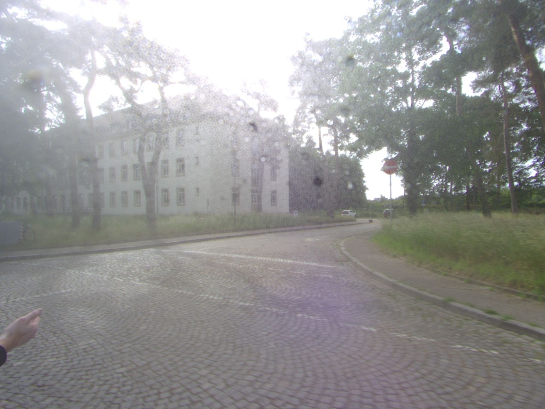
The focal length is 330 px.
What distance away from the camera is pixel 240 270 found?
8616 mm

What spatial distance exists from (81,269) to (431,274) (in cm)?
869

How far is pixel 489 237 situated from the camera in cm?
727

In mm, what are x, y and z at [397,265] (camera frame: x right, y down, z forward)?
(3306, 1550, 8637)

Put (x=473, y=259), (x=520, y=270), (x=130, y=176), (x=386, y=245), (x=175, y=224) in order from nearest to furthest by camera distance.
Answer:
(x=520, y=270), (x=473, y=259), (x=386, y=245), (x=175, y=224), (x=130, y=176)

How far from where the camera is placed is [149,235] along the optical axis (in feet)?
57.3

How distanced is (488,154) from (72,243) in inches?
1785

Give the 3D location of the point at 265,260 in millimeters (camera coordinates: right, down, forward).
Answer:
(-218, 1660, 10366)

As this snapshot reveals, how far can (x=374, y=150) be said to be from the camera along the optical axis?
20253mm

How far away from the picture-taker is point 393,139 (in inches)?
704

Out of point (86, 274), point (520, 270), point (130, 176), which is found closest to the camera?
point (520, 270)

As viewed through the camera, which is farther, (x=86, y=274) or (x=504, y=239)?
(x=86, y=274)

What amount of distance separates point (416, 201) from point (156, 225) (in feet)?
47.1

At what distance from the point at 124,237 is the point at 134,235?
1.69 ft

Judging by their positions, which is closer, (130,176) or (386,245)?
(386,245)

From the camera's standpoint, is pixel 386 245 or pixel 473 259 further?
pixel 386 245

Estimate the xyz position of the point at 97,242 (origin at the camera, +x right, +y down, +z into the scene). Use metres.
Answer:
(-7.70, 1.64, 15.18)

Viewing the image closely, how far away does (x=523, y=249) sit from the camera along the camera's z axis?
6090 millimetres

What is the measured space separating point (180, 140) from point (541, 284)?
42173 millimetres

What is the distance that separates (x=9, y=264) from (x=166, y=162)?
37780 mm

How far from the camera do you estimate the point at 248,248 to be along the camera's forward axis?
44.2 ft

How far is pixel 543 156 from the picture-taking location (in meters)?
76.5

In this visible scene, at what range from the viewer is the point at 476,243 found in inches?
290
